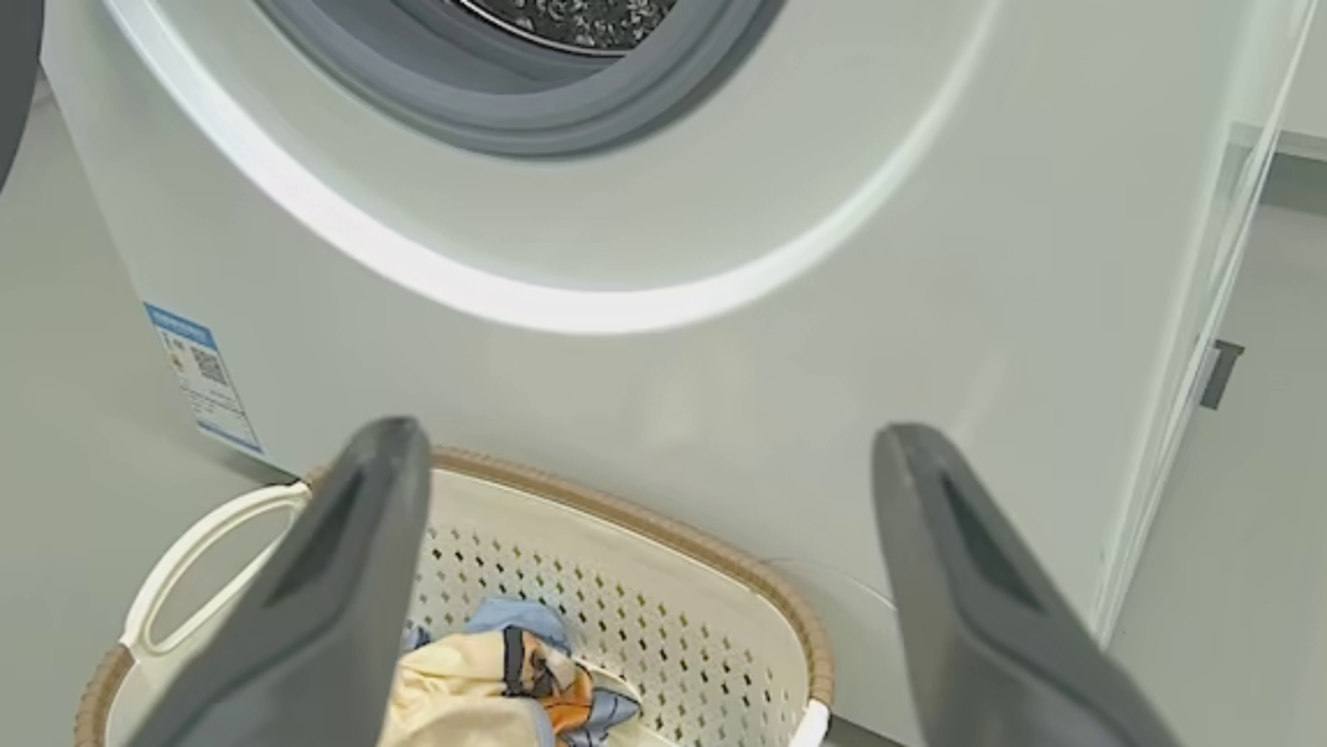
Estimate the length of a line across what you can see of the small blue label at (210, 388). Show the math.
Actual size: about 10.8 cm
Edges: (169, 311), (245, 454)
Apparent size = sqrt((245 - 169)^2 + (454 - 311)^2) = 162 px
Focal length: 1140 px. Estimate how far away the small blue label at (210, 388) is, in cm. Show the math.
Depth = focal length * actual size / apparent size = 1140 * 10.8 / 162 = 76.0 cm
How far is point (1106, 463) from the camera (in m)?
0.390
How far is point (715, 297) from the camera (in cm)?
44.4
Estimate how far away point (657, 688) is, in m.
0.563
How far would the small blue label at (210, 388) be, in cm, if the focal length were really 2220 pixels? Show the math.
Depth = focal length * actual size / apparent size = 2220 * 10.8 / 162 = 148.0 cm
